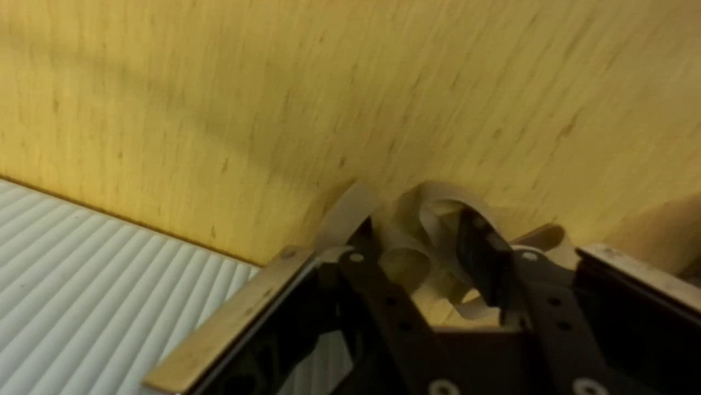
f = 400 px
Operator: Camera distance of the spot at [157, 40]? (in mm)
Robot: 136 millimetres
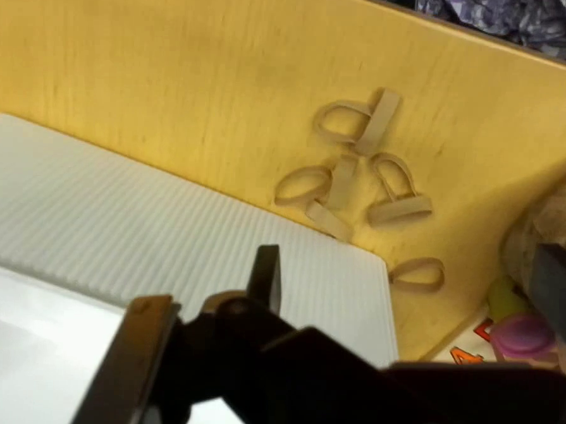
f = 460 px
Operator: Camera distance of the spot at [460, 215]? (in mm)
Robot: 374 millimetres
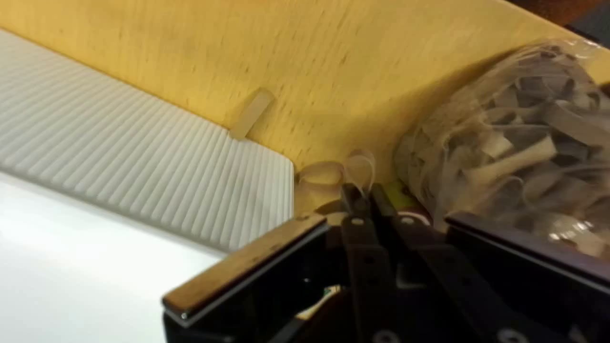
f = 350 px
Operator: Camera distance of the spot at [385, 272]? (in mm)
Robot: 90 millimetres
